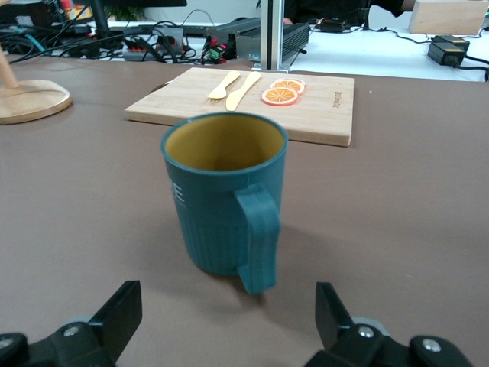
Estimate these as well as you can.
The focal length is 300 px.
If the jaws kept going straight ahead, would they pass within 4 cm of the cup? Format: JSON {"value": false}
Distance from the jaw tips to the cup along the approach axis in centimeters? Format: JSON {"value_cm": 0.8}
